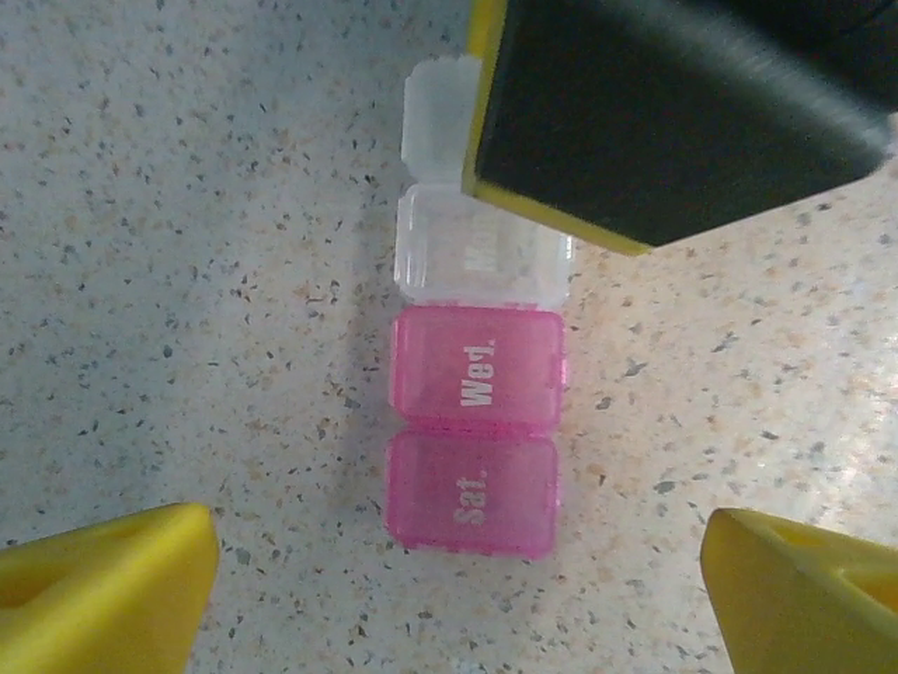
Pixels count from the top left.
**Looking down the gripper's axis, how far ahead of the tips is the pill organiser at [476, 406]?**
3.7 centimeters.

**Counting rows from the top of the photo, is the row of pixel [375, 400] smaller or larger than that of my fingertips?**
Smaller.

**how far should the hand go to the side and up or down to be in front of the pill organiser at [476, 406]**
0.4 centimeters to the right, 0.2 centimeters up.

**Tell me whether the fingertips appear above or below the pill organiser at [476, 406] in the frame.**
Below.

